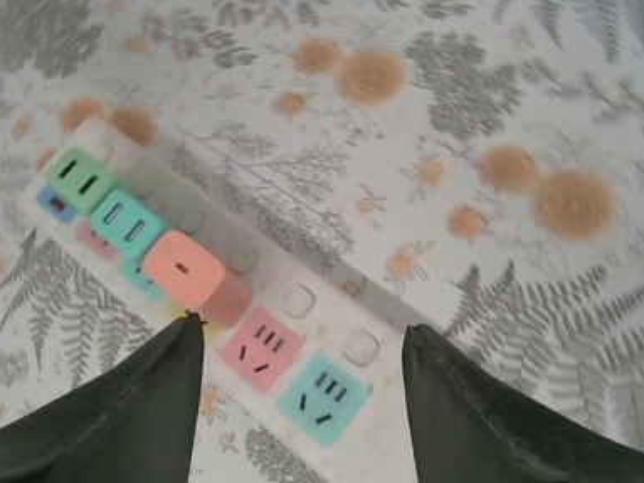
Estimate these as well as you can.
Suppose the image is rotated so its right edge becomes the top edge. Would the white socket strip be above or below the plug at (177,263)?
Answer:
above
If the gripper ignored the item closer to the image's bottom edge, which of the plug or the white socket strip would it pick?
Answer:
the plug
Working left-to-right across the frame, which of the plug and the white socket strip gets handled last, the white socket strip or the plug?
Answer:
the white socket strip
